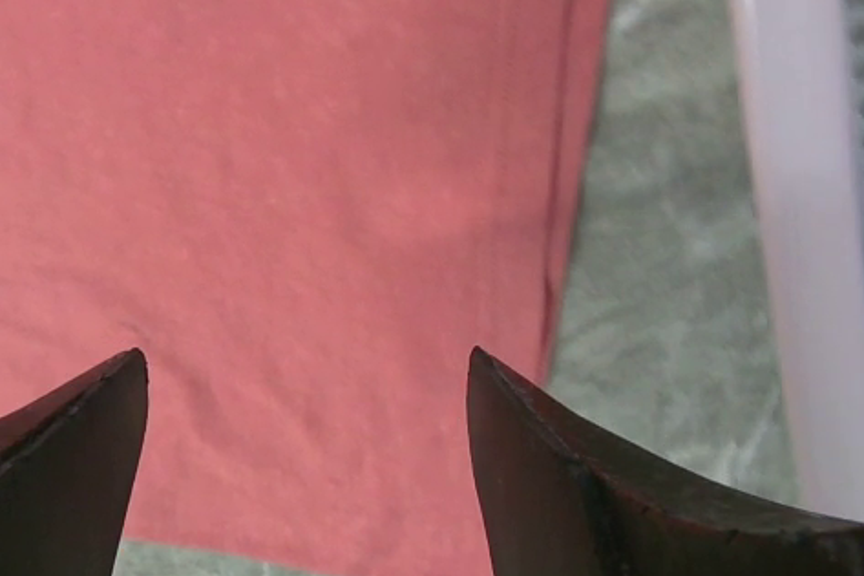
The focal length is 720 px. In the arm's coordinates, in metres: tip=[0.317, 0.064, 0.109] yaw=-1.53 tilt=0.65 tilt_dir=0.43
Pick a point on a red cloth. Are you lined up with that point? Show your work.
Red cloth: at (231, 110)
Where the gripper would land if lowered vertically: (398, 256)
Offset right in the picture ≈ -0.057 m
Offset up in the picture ≈ 0.046 m
Picture right, in the arm's axes = (cos(yaw), sin(yaw)) = (cos(-1.53), sin(-1.53)) = (0.041, -0.999)
Picture up, in the arm's axes = (-sin(yaw), cos(yaw)) = (0.999, 0.041)
Move = offset right × picture right + offset up × picture up = -0.057 × (0.041, -0.999) + 0.046 × (0.999, 0.041) = (0.044, 0.059) m
New position = tip + move = (0.317, 0.064) + (0.044, 0.059) = (0.361, 0.123) m
Length of the move = √(0.044² + 0.059²) = 0.074 m
Lined up (within 0.02 m)? 0.074 ≥ 0.02, so no
